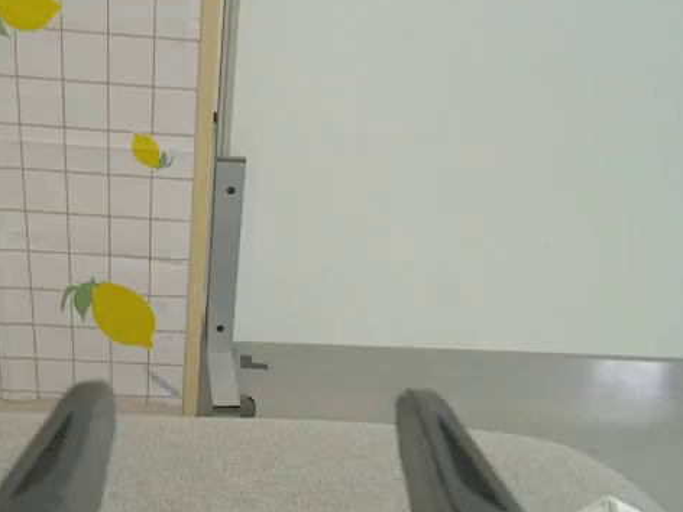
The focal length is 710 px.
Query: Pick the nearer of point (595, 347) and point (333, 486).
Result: point (333, 486)
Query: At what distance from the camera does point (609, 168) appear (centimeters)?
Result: 113.9 cm
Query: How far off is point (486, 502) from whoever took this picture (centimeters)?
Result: 8.7 cm
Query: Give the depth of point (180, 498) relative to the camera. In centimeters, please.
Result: 34.3 cm
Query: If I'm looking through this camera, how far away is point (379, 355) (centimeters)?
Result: 120.0 cm
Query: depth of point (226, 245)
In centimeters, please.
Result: 105.5 cm
